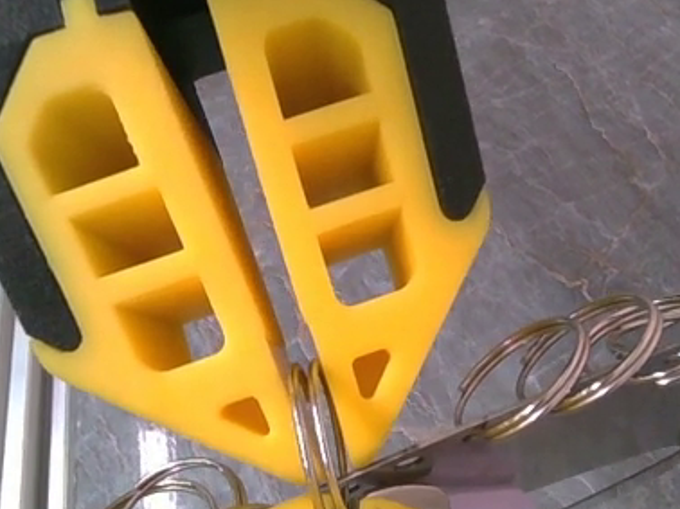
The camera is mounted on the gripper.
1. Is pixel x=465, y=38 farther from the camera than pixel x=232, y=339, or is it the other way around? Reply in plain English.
Pixel x=465, y=38 is the more distant one.
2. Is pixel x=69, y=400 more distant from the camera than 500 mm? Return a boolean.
False
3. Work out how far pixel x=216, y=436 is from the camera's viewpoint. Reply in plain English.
It's roughly 90 mm from the lens.
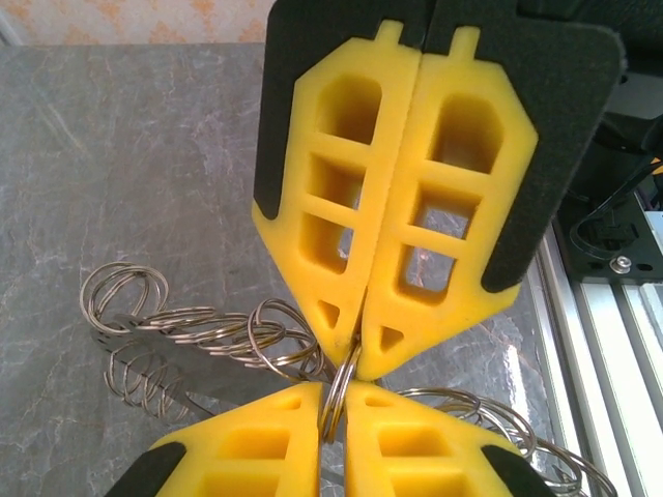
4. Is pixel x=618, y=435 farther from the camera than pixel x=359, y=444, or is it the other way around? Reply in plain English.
Pixel x=618, y=435 is the more distant one.
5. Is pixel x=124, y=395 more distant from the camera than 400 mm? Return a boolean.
False
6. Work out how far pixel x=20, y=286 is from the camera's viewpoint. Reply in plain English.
It's roughly 339 mm from the lens.
